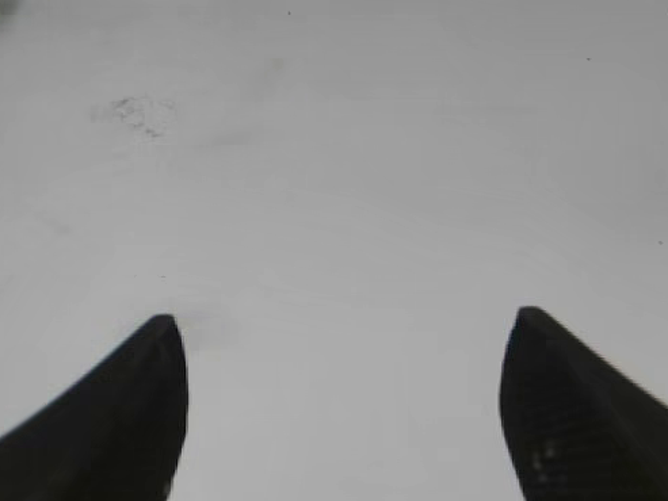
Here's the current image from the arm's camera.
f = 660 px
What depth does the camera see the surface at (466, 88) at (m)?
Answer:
0.482
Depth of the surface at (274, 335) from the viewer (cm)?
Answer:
37.0
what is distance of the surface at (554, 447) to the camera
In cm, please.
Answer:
9.9
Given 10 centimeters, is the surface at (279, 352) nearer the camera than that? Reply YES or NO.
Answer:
NO
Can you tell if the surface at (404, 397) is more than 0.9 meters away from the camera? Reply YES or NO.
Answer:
NO
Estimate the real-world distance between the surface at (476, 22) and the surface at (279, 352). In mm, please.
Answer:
323
